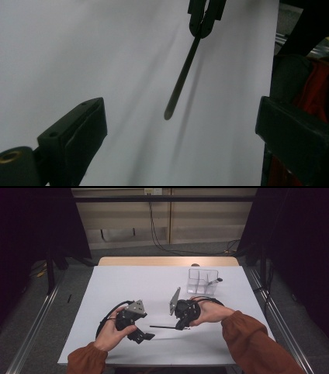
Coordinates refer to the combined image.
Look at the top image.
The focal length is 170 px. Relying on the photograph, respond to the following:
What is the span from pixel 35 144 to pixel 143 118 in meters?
0.110

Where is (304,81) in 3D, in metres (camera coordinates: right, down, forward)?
(0.241, -0.020, 0.287)

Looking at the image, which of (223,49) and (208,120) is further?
(223,49)

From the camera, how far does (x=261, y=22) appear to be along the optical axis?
0.895 ft

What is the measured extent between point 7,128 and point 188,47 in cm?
22.8

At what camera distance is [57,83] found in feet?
0.641

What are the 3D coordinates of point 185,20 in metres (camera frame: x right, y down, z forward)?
(0.031, -0.112, 0.258)

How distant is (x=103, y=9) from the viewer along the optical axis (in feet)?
0.823

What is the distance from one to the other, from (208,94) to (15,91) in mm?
221

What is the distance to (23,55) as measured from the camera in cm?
20.6

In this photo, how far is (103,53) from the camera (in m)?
0.218

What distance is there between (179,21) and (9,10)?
23.8 cm

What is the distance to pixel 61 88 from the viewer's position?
193 millimetres

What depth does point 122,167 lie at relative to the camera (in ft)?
0.543

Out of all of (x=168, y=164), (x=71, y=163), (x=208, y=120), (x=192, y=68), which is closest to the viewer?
(x=71, y=163)

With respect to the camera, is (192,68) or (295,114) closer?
(295,114)

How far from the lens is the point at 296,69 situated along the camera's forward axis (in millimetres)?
303

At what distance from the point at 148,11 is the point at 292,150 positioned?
0.252 meters

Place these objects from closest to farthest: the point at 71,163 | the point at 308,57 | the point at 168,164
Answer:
the point at 71,163
the point at 168,164
the point at 308,57

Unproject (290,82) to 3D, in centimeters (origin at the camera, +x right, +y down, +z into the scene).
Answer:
(22.1, -1.9, 29.4)

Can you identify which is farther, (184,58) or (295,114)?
(184,58)

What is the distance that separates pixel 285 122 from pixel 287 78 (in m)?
0.280

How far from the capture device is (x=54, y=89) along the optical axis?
19.2 cm
